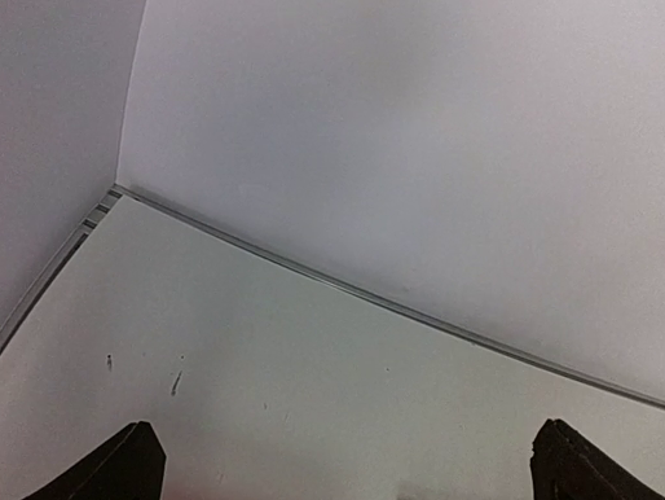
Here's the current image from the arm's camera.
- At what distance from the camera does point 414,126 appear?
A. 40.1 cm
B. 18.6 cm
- A.
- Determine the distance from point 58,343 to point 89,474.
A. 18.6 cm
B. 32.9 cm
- B.
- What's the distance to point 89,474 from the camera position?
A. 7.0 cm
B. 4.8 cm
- A.
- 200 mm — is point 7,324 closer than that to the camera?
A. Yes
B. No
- B.
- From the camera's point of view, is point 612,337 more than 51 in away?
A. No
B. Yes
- A.
